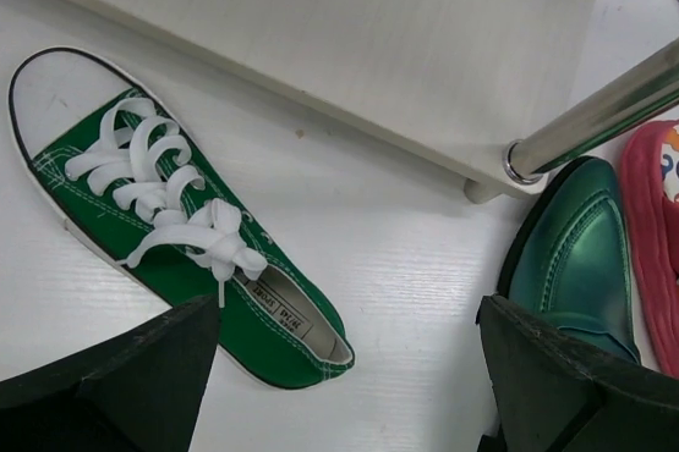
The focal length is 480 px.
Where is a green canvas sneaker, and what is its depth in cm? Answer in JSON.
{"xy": [122, 172], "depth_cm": 25.4}
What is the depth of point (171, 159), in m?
0.260
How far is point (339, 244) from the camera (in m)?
0.336
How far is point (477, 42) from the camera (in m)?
0.314
